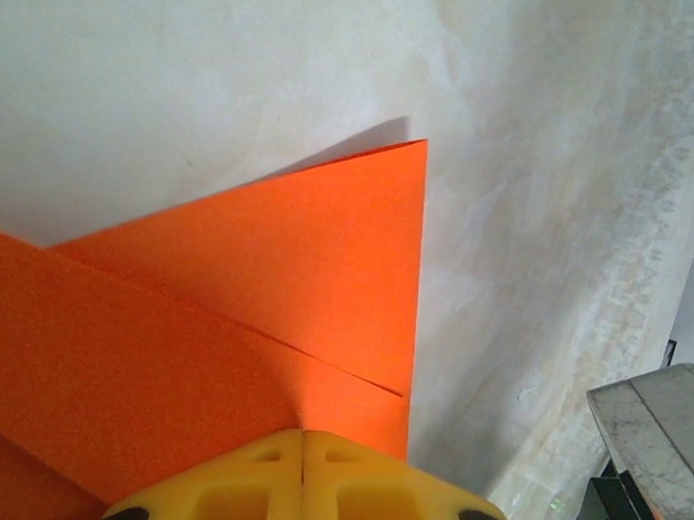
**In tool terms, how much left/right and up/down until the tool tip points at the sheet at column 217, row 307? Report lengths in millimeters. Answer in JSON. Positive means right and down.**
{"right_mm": -12, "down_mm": -37}

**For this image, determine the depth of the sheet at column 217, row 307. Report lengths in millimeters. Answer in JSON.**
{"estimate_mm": 70}

